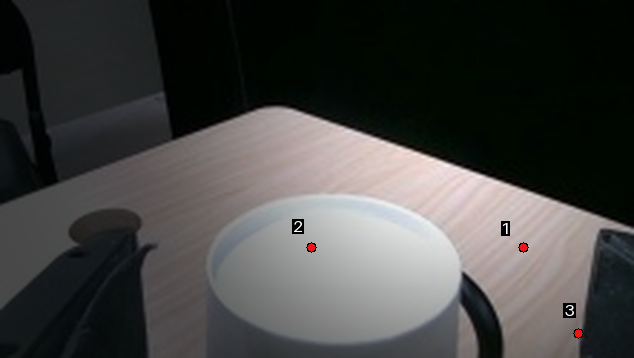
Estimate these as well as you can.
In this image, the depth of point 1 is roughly 16.4 inches.
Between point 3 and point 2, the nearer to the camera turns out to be point 2.
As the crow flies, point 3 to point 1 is 3.4 inches.
